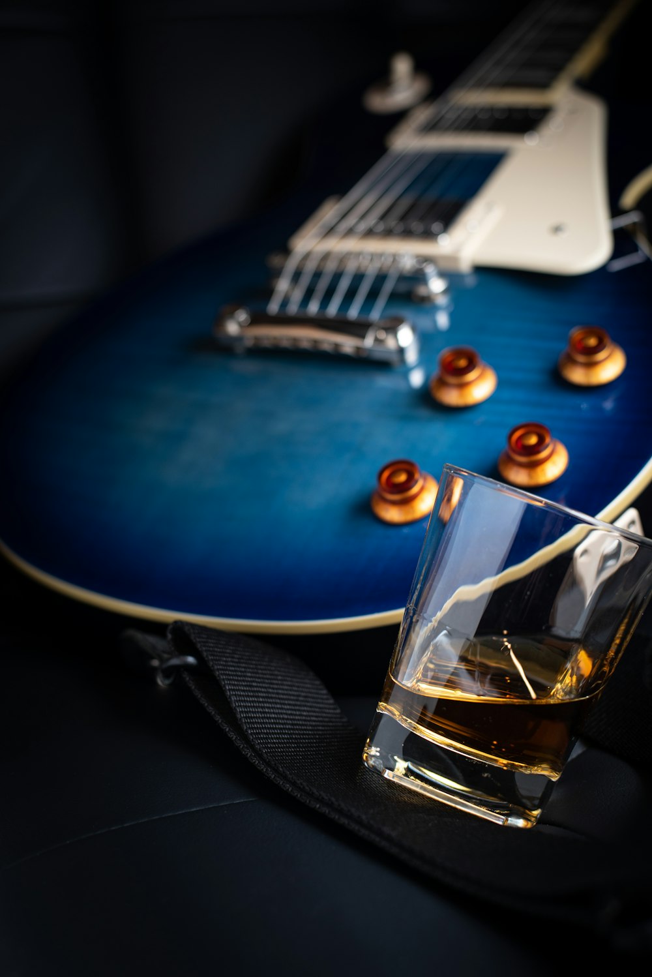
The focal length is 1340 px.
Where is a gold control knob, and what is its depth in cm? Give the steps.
Pixel: (591, 358)
Edges: (561, 354), (626, 362)
Apparent size = √((626 - 561)² + (362 - 354)²) = 65 px
Actual size ≈ 2.8 cm
Distance from the camera = focal length · actual size / apparent size = 1340 · 2.8 / 65 = 57.7 cm
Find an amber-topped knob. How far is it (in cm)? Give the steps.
Pixel: (532, 456)
Edges: (498, 469), (563, 445)
Apparent size = √((563 - 498)² + (469 - 445)²) = 69 px
Actual size ≈ 2.8 cm
Distance from the camera = focal length · actual size / apparent size = 1340 · 2.8 / 69 = 54.4 cm
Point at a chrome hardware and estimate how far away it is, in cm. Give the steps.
Pixel: (318, 334)
Edges: (215, 327), (418, 344)
Apparent size = √((418 - 215)² + (344 - 327)²) = 204 px
Actual size ≈ 9.7 cm
Distance from the camera = focal length · actual size / apparent size = 1340 · 9.7 / 204 = 63.7 cm
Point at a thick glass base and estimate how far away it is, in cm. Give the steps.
Pixel: (455, 775)
Edges: (367, 739), (541, 810)
Apparent size = √((541 - 367)² + (810 - 739)²) = 188 px
Actual size ≈ 6.3 cm
Distance from the camera = focal length · actual size / apparent size = 1340 · 6.3 / 188 = 44.9 cm
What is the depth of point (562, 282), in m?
0.65
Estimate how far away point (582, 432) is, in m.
0.56
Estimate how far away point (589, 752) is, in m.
0.49
